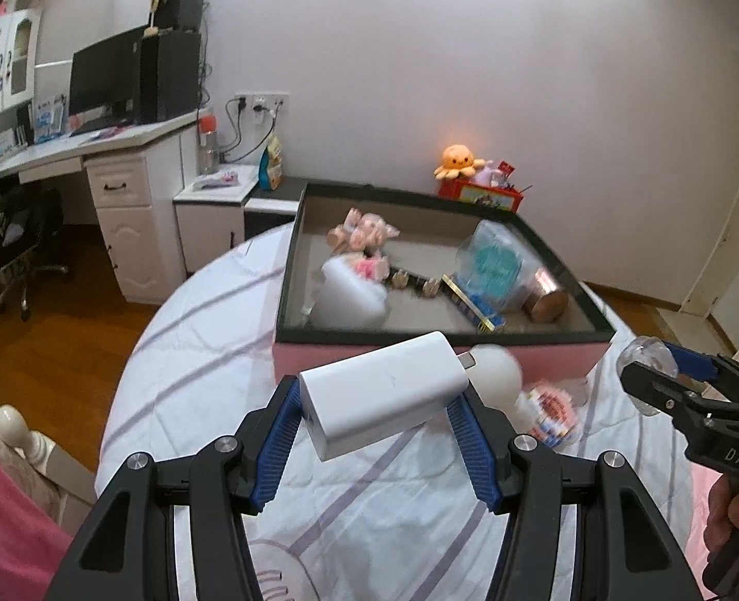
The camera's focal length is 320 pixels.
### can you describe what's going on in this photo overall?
a black gripper with blue pads is holding a white block-like object over a table with a white striped cloth. behind it there's an open box with a dark rim holding toys and small items. further back there's a white desk with a monitor against a plain wall.

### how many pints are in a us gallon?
8 pints

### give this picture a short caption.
a gripper holds up a white object in front of an open box of little things in a bedroom.

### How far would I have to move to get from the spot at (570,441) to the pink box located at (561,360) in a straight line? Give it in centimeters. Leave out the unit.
6.8

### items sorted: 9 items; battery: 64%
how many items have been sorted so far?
9 items

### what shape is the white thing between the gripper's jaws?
it's a rectangular block with rounded edges.

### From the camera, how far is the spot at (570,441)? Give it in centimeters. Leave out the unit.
19.6

